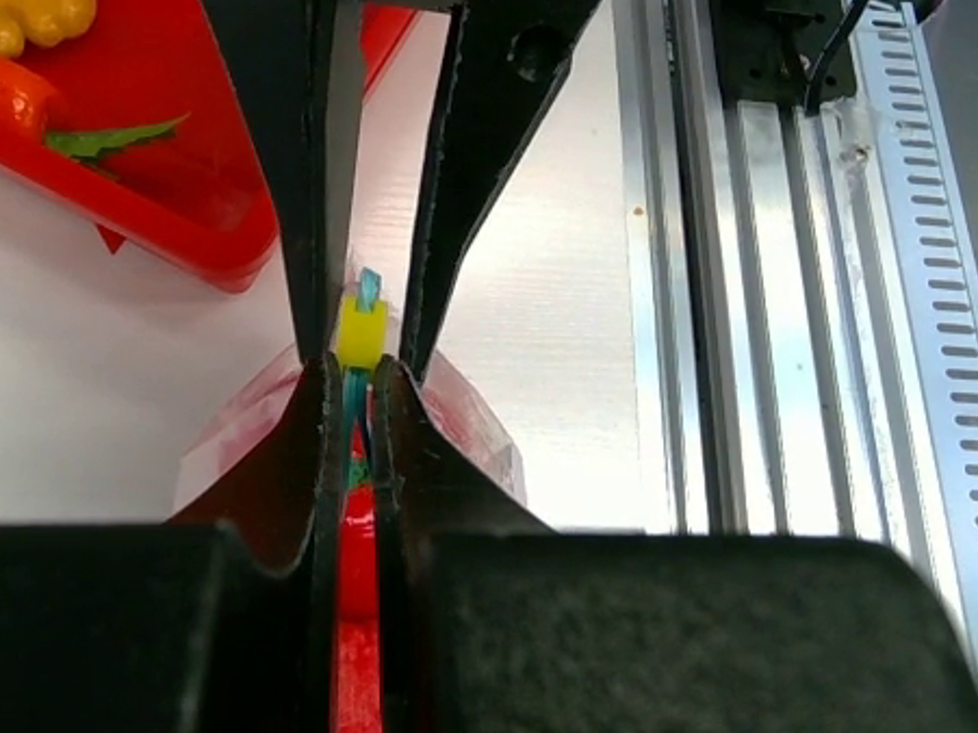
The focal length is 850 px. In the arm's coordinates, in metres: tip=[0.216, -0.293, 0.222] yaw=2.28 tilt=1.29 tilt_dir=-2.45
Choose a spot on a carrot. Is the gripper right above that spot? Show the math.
Carrot: pixel (11, 94)
Going straight down, the gripper lands at: (367, 384)
Offset right in the image ≈ -0.143 m
Offset up in the image ≈ 0.170 m
Image right, in the arm's axes = (cos(yaw), sin(yaw)) = (cos(2.28), sin(2.28)) = (-0.651, 0.759)
Image up, in the arm's axes = (-sin(yaw), cos(yaw)) = (-0.759, -0.651)
Move = offset right × image right + offset up × image up = -0.143 × (-0.651, 0.759) + 0.170 × (-0.759, -0.651) = (-0.036, -0.219) m
Goal = tip + move = (0.216, -0.293) + (-0.036, -0.219) = (0.180, -0.512) m
Distance to move = √((-0.036)² + (-0.219)²) = 0.222 m
Lined up (within 0.02 m)? 0.222 ≥ 0.02, so no
